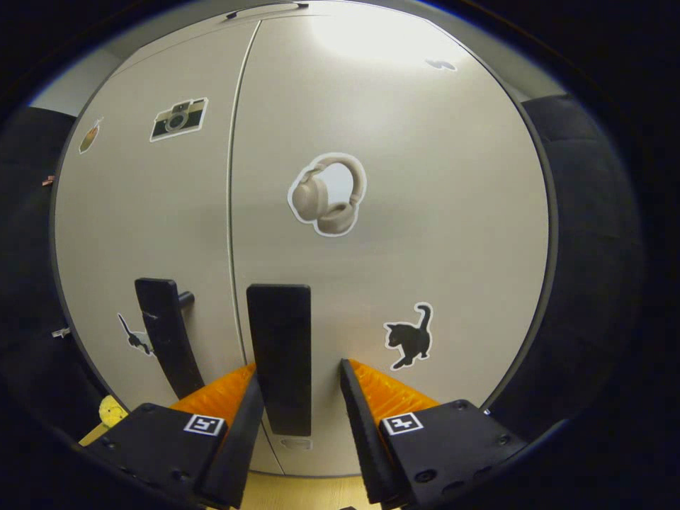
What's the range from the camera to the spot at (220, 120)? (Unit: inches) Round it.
about 4 inches
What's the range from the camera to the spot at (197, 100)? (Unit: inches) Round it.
about 4 inches
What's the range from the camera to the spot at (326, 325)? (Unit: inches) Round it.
about 5 inches
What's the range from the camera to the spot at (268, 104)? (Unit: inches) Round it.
about 4 inches
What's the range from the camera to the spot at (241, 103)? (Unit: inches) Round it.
about 4 inches
